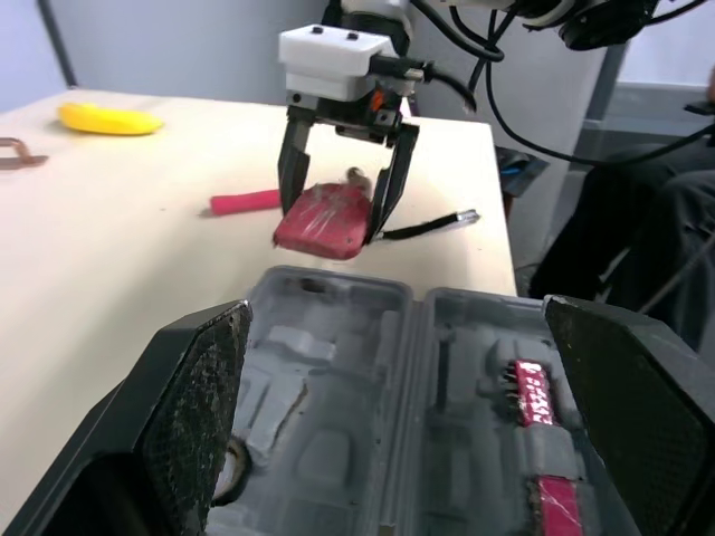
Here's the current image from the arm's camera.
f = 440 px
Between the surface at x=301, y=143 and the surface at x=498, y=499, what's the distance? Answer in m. 0.24 m
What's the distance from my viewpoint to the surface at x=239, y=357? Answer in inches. 4 in
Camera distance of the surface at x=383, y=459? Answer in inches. 9 in
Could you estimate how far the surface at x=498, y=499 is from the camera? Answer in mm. 218 mm
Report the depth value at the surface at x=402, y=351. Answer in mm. 279 mm
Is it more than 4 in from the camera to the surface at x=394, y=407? Yes
